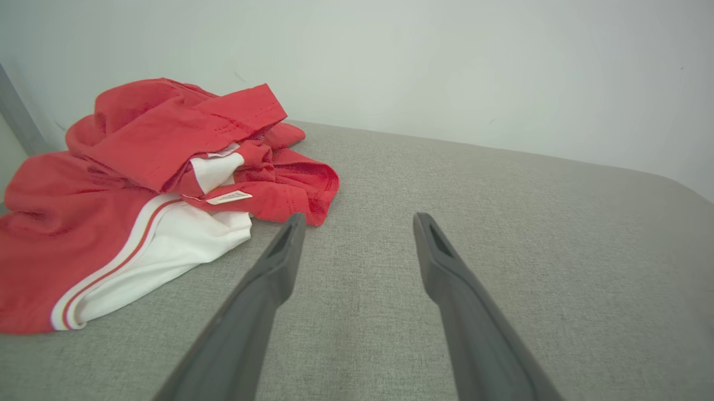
Relative to the camera, the spot at <494, 126> sits at a depth of sixty-three centimetres.
From the camera's viewpoint, the farther of the spot at <343, 380> and the spot at <235, 152> is the spot at <235, 152>.
The estimated depth of the spot at <553, 141> from the camera is sixty-five centimetres.
The picture puts the spot at <650, 215> at a depth of thirty-five centimetres.
